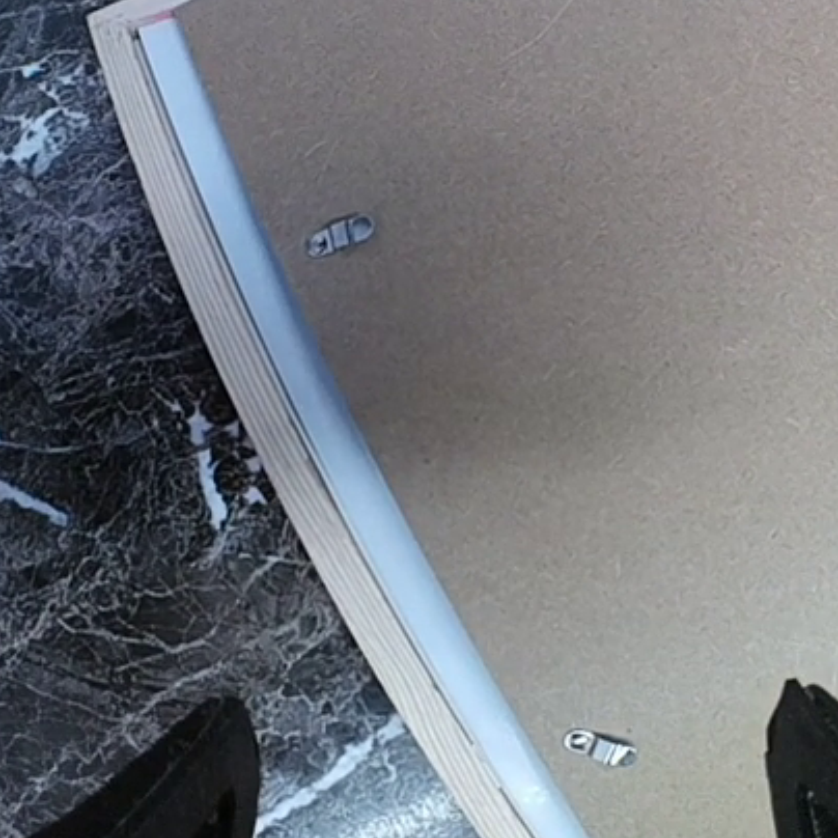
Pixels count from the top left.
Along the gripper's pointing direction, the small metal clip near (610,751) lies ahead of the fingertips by 0.08 metres.
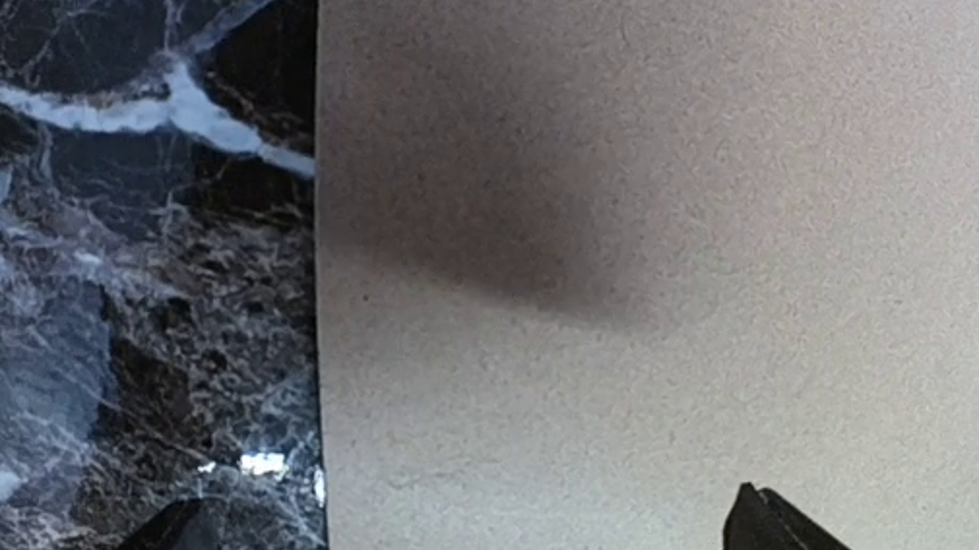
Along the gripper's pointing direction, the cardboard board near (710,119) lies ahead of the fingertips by 0.05 metres.
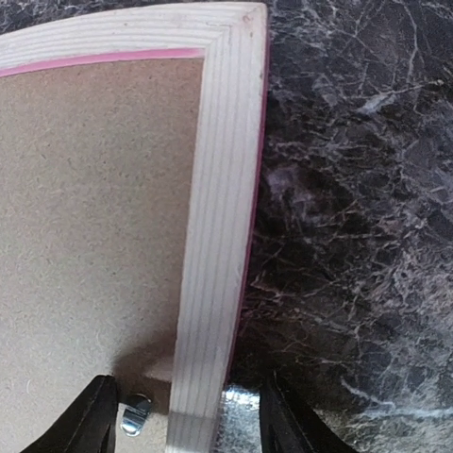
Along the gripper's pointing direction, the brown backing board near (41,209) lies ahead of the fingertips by 0.03 metres.
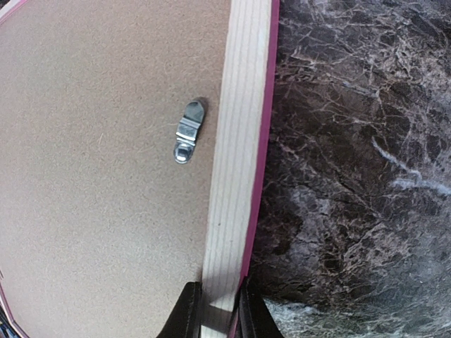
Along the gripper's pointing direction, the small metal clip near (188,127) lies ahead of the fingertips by 0.03 metres.
